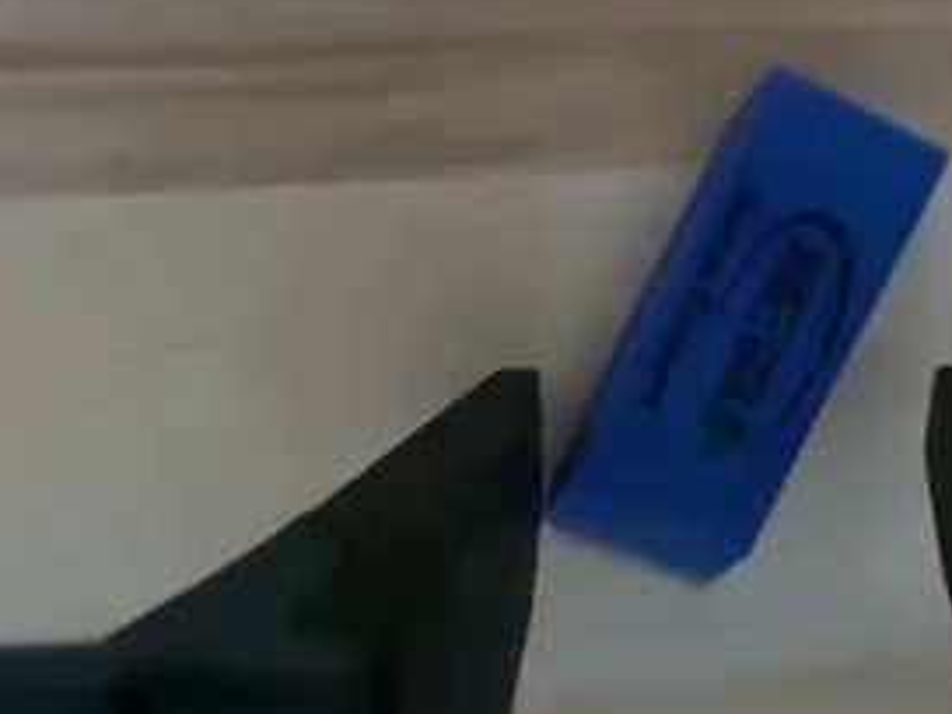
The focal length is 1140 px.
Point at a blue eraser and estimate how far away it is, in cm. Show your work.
Position in the image: (743, 316)
Edges: (628, 554), (857, 105)
Span in pixels = sqrt((857 - 628)**2 + (554 - 105)**2) = 504 px
Real span ~ 4.7 cm
Distance = focal length * real span / span in pixels = 1140 * 4.7 / 504 = 10.6 cm
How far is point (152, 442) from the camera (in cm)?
10.5
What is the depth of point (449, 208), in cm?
10.6
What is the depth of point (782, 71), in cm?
10.4
